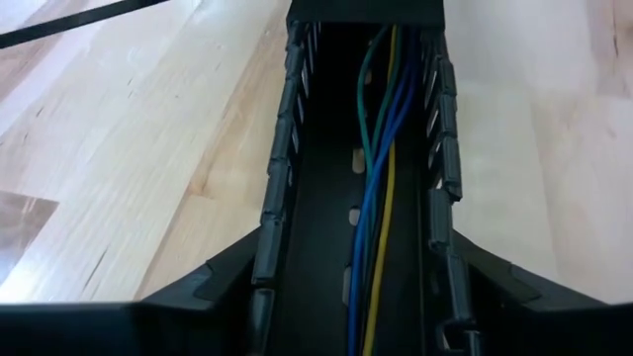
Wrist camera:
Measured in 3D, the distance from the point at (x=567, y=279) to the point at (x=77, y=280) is 16.9 cm.
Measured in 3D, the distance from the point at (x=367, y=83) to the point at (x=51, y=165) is 13.5 cm.
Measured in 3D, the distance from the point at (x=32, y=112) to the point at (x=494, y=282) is 19.3 cm.
